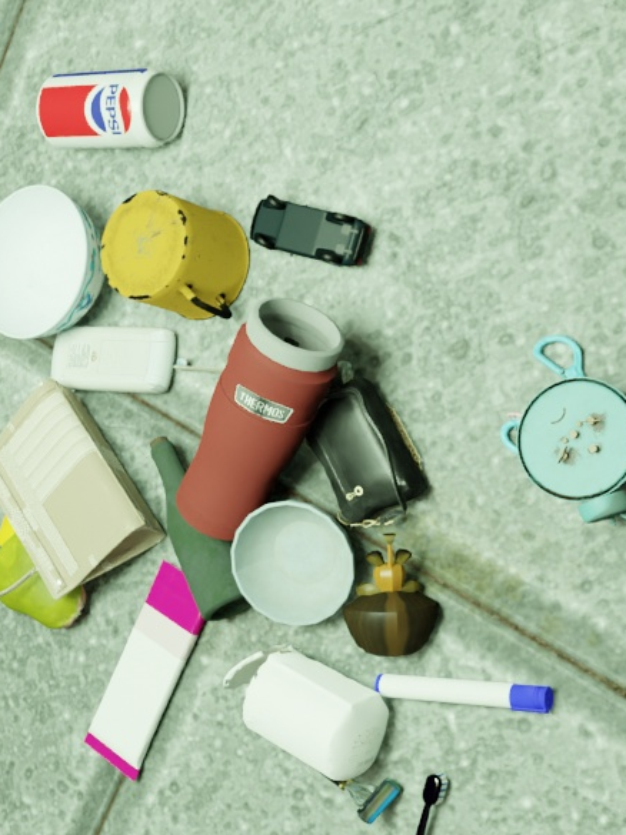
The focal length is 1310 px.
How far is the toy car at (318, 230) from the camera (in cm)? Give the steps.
Edges: (253, 216), (369, 245)
Actual size parallel to the image plane ~ 10.2 cm
Apparent size = sqrt((369 - 253)**2 + (245 - 216)**2) = 120 px
Depth = focal length * actual size / apparent size = 1310 * 10.2 / 120 = 111.3 cm
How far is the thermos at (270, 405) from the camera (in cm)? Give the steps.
Edges: (313, 307), (195, 530)
Actual size parallel to the image plane ~ 20.8 cm
Apparent size = sqrt((313 - 195)**2 + (530 - 307)**2) = 252 px
Depth = focal length * actual size / apparent size = 1310 * 20.8 / 252 = 108.1 cm
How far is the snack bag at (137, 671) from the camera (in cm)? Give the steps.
Edges: (183, 574), (105, 759)
Actual size parallel to the image plane ~ 18.5 cm
Apparent size = sqrt((183 - 105)**2 + (759 - 574)**2) = 201 px
Depth = focal length * actual size / apparent size = 1310 * 18.5 / 201 = 120.6 cm
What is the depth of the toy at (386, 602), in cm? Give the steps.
Edges: (392, 533), (392, 656)
Actual size parallel to the image plane ~ 9.7 cm
Apparent size = 656 - 533 = 123 px
Depth = focal length * actual size / apparent size = 1310 * 9.7 / 123 = 103.3 cm
